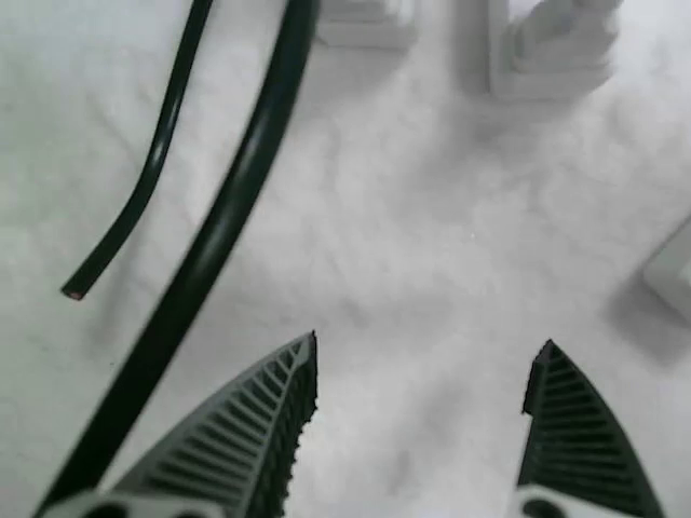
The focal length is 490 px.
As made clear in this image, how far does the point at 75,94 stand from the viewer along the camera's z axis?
0.143m

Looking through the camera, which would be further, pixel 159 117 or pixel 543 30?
pixel 159 117

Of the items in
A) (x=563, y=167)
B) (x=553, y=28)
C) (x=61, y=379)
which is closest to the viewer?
(x=553, y=28)

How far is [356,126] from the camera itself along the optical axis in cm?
13.6

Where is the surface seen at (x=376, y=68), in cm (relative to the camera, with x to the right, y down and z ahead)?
(1.1, -5.0, 13.3)

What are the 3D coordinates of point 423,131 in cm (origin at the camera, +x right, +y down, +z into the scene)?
(2.4, -3.4, 13.5)

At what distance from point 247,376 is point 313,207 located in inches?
2.15

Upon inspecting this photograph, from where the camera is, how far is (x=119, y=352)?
0.500 feet

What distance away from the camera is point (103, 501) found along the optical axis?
2.87 inches

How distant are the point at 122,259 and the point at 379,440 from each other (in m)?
0.095

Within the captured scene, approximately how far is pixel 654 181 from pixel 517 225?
3.7 centimetres

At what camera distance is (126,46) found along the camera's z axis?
13.9 centimetres

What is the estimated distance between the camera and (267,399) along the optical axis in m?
0.101

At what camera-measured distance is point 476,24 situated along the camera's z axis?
129 millimetres

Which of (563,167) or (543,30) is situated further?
(563,167)

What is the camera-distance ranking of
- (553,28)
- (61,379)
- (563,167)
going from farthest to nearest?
(61,379), (563,167), (553,28)

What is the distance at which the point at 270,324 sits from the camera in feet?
0.482

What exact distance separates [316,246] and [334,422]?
5.4cm

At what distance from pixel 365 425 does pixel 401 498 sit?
0.025 metres

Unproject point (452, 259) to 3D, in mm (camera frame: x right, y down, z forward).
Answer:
(33, 2, 140)

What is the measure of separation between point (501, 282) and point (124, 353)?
0.115m

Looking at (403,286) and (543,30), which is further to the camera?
(403,286)

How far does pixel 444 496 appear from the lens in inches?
5.90
